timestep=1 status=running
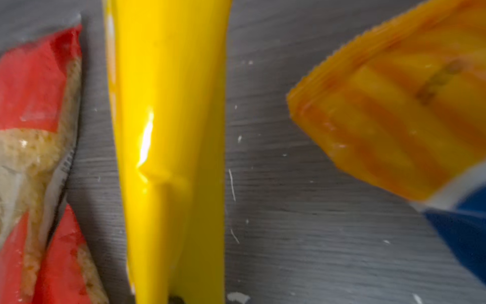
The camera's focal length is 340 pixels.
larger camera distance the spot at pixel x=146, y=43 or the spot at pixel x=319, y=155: The spot at pixel x=319, y=155
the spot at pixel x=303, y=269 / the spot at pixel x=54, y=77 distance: 7 in
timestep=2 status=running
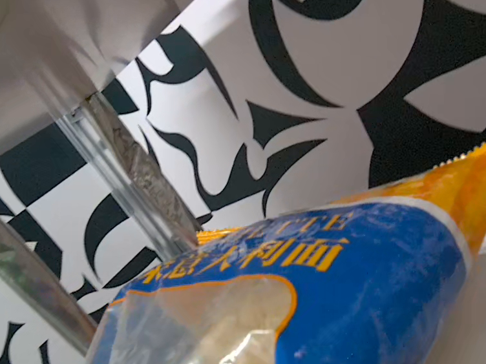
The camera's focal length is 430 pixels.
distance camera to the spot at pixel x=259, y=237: 6 in
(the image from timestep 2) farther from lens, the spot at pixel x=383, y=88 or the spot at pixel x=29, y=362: The spot at pixel x=29, y=362
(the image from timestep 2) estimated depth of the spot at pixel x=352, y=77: 19 in
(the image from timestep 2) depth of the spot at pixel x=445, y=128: 17 in
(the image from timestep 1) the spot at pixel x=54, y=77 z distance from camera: 8 in
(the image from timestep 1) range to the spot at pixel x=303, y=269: 7 in
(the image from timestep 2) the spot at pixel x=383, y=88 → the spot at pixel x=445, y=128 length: 3 in
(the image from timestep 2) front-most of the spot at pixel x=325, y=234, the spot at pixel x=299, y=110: The spot at pixel x=325, y=234
